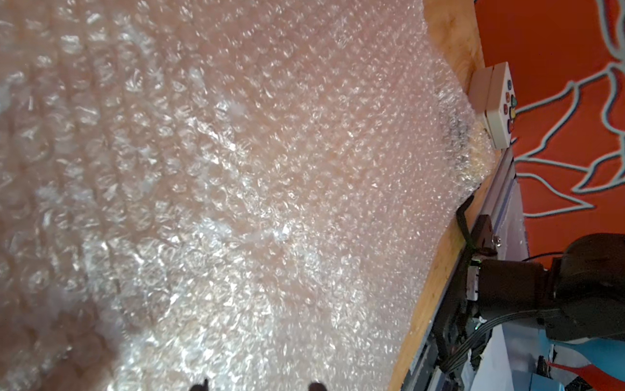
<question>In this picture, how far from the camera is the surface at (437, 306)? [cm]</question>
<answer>I'd say 33.6 centimeters.</answer>
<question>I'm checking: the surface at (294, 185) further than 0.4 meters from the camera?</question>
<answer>Nope</answer>
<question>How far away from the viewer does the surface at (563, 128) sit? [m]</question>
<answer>I'd estimate 0.582 meters.</answer>
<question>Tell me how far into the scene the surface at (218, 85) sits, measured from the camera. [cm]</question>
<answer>14.3 centimeters from the camera.</answer>
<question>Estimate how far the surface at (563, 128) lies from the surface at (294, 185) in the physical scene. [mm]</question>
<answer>Around 565 millimeters.</answer>
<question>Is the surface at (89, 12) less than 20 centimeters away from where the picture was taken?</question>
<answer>Yep</answer>
